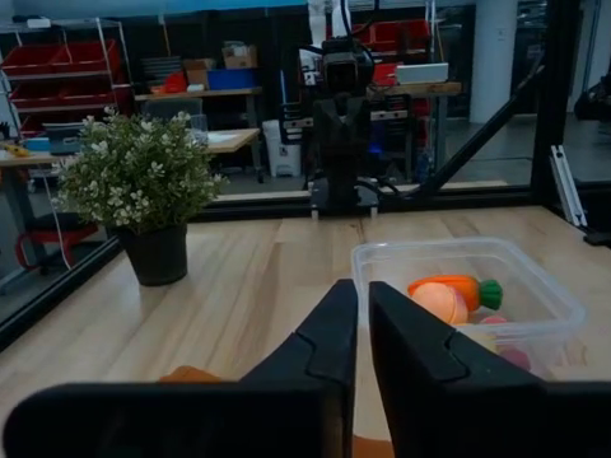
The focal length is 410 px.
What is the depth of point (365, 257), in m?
0.44
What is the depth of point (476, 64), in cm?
460.8
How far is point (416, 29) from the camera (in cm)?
436.4
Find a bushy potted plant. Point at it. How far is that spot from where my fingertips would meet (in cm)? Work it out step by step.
Where the fingertips would meet: pixel (364, 305), depth ≈ 11.0 cm
Bushy potted plant: pixel (140, 183), depth ≈ 45.6 cm
Forward = object depth − fingertip depth = 45.6 − 11.0 = 34.6 cm
Right of the fingertips ≈ -21.6 cm
Down from the fingertips ≈ -7.4 cm
Distance = √(forward² + right² + down²) = √(34.6² + (-21.6)² + (-7.4)²) = 41.5 cm
